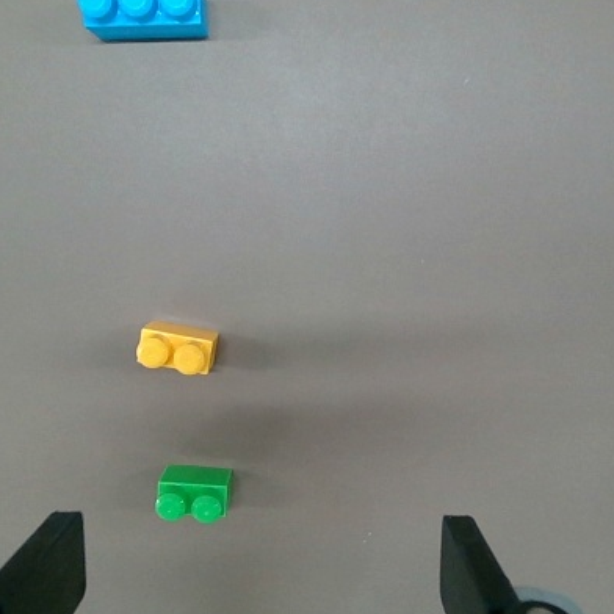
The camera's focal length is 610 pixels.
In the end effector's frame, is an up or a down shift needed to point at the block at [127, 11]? Up
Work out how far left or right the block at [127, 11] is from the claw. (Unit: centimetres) Left: 12.9 cm
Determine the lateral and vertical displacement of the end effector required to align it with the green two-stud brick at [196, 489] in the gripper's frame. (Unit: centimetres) Left: 8.7 cm / down: 14.2 cm
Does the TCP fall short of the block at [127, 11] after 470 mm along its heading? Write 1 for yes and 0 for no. 0
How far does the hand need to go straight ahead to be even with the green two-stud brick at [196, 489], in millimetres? 371 mm
